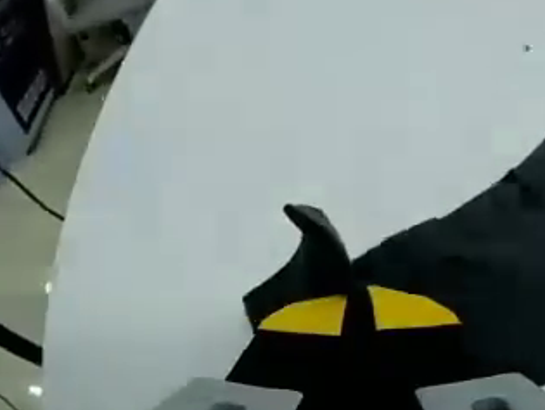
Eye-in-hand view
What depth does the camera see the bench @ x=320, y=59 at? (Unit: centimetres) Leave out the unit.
35.3
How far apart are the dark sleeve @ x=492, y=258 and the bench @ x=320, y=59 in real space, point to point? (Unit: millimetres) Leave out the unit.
260
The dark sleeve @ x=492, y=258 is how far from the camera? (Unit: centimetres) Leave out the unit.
19.2
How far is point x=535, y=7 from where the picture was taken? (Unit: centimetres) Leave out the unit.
35.3
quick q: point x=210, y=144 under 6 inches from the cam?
No
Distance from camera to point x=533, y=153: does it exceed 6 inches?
Yes
